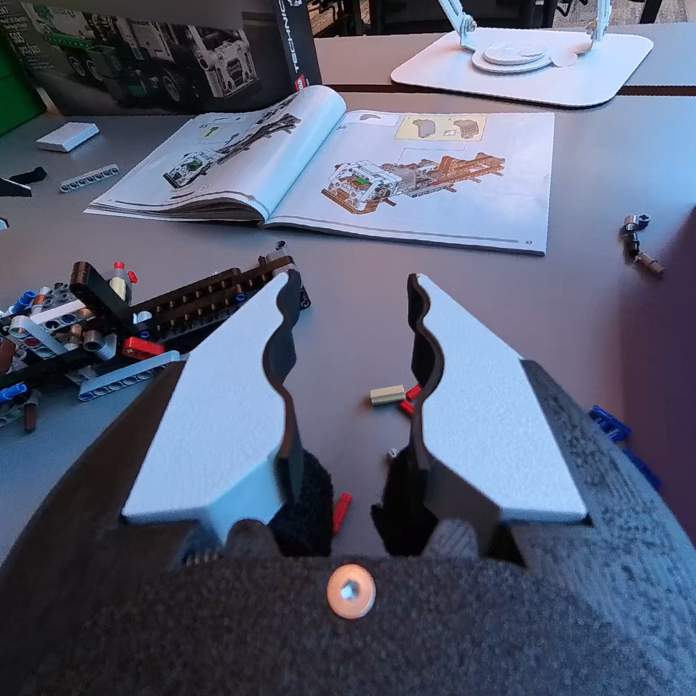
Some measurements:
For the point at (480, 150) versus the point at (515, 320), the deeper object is the point at (480, 150).
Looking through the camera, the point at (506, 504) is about 0.065 m away.
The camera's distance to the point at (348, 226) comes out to 0.271 m.
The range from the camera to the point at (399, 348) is 0.210 m.
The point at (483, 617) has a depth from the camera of 0.050 m.
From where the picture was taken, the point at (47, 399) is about 0.231 m away.
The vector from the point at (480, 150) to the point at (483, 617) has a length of 0.330 m.
